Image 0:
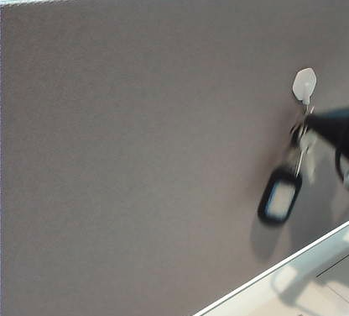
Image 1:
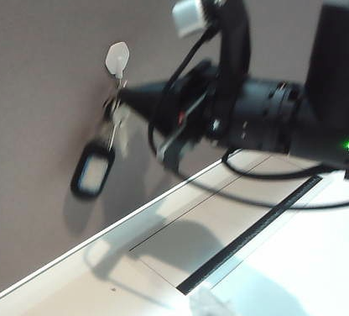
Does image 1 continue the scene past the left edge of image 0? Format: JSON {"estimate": "no"}
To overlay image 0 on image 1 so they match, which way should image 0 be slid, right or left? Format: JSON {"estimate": "left"}
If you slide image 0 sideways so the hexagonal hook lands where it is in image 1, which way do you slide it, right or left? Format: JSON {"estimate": "left"}
